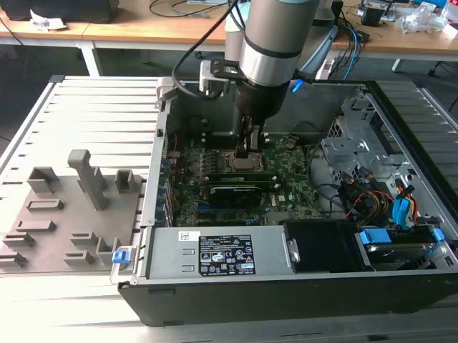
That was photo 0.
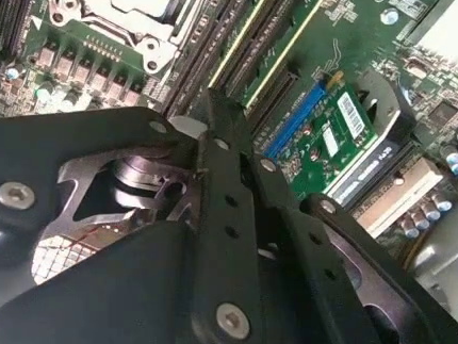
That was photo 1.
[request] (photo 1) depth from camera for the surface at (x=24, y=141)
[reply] Roughly 8.3cm.
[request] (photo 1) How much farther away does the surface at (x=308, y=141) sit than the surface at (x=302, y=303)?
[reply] Roughly 13.3cm.
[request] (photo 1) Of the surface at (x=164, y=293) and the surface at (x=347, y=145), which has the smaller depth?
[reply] The surface at (x=164, y=293).
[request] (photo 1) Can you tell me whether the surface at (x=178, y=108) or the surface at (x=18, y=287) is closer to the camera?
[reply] The surface at (x=18, y=287).
